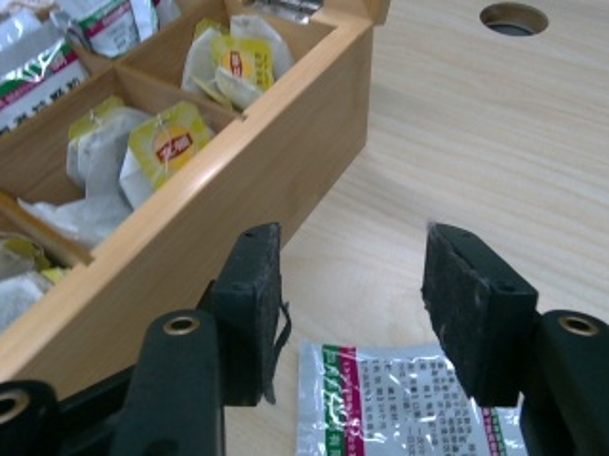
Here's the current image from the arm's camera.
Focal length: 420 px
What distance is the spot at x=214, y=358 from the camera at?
about 2.4 inches
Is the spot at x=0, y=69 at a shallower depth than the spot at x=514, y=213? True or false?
true
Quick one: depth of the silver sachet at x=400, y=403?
about 6.2 inches
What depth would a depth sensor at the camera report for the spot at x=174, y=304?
about 5.8 inches
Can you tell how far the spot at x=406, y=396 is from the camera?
about 6.2 inches
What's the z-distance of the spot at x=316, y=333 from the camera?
about 7.0 inches
